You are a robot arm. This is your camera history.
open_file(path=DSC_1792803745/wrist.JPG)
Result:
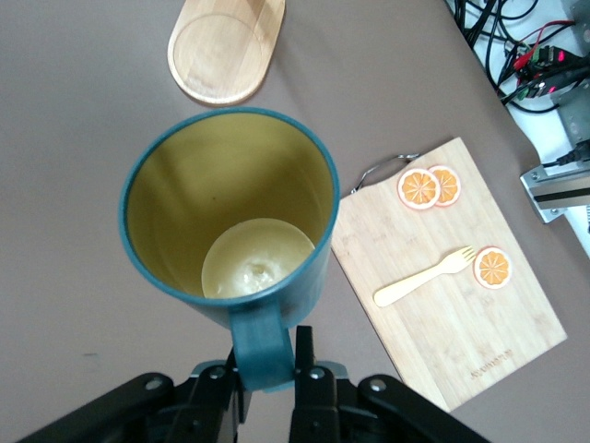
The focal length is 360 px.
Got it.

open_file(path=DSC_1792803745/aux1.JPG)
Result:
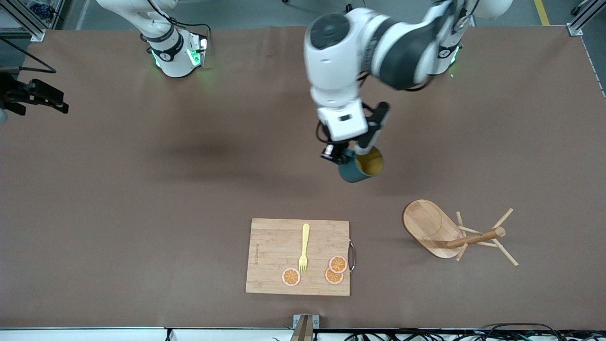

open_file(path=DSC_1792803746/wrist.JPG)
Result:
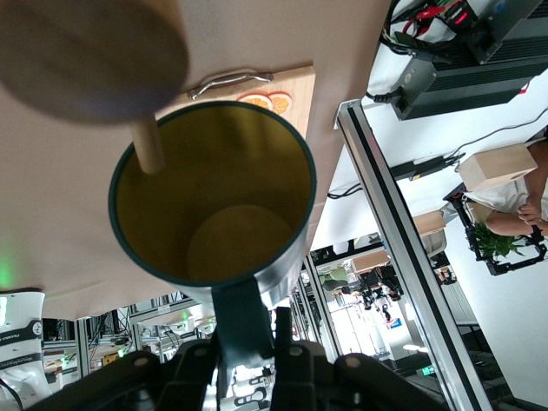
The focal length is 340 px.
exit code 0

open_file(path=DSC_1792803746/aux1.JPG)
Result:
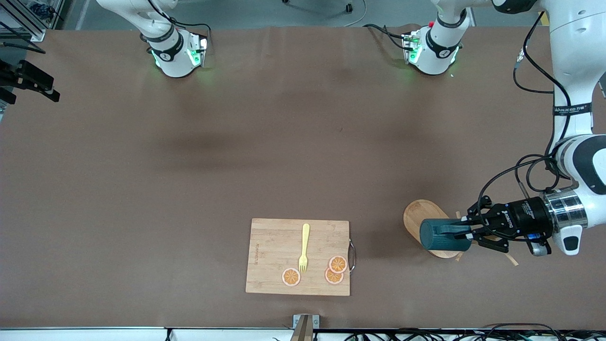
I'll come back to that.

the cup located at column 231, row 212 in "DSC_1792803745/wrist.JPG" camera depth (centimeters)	20.1
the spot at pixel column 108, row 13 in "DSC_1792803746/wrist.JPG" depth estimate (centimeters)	13.3
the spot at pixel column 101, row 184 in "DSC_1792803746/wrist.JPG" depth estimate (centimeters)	60.2
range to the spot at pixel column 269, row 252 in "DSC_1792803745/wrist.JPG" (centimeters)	21.0
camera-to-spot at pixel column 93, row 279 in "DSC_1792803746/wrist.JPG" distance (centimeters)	110.9
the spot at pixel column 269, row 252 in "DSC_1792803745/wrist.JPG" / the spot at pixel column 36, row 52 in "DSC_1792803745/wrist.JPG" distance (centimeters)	49.7
